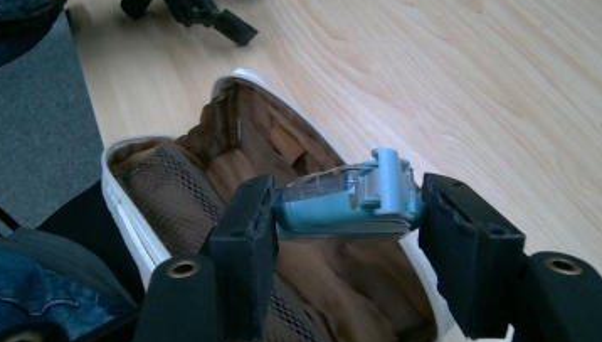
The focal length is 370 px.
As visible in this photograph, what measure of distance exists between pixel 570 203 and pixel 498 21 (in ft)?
0.724

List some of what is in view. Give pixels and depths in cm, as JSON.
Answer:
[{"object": "small light-blue stapler", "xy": [352, 199], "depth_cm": 8.4}]

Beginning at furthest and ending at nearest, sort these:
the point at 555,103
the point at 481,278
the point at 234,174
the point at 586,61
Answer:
the point at 586,61 > the point at 555,103 > the point at 234,174 > the point at 481,278

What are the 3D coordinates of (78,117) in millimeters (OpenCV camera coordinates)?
(-684, -166, 1152)

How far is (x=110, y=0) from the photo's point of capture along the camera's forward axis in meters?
0.429

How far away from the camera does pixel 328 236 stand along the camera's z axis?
0.306 feet

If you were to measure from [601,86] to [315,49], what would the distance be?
0.946 feet

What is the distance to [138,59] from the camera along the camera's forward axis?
383 millimetres

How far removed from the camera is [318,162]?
0.685 feet

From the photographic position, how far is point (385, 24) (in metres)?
0.398

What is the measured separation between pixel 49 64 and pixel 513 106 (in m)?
1.428

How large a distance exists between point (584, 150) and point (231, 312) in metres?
0.362

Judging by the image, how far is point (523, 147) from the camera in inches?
12.47

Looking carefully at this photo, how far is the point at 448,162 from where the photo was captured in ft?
1.022

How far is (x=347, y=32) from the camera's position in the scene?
39.2cm

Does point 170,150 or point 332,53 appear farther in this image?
point 332,53

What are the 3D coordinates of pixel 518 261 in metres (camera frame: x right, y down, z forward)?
(0.042, 0.018, 0.069)

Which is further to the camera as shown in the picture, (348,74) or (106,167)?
(348,74)
